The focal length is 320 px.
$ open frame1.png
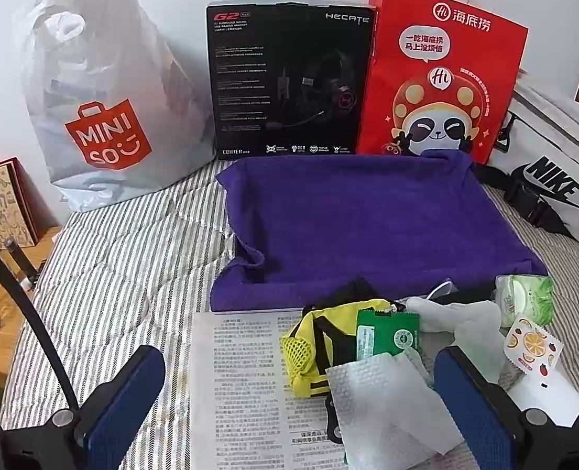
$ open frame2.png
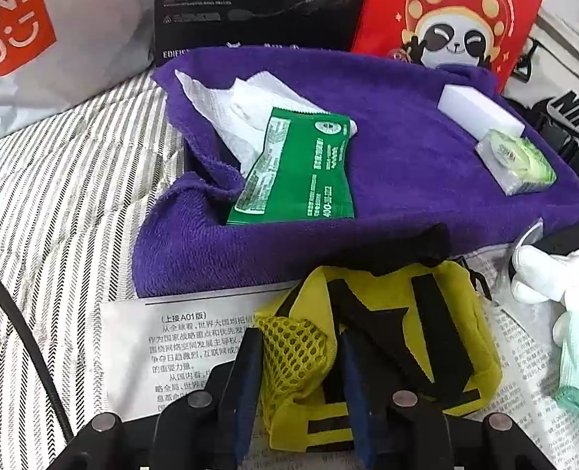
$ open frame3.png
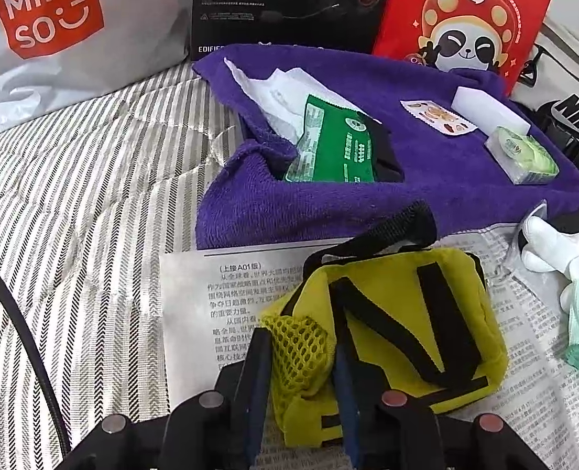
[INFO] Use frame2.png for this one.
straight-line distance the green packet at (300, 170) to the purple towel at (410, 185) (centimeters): 7.8
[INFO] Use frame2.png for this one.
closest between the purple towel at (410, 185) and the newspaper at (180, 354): newspaper
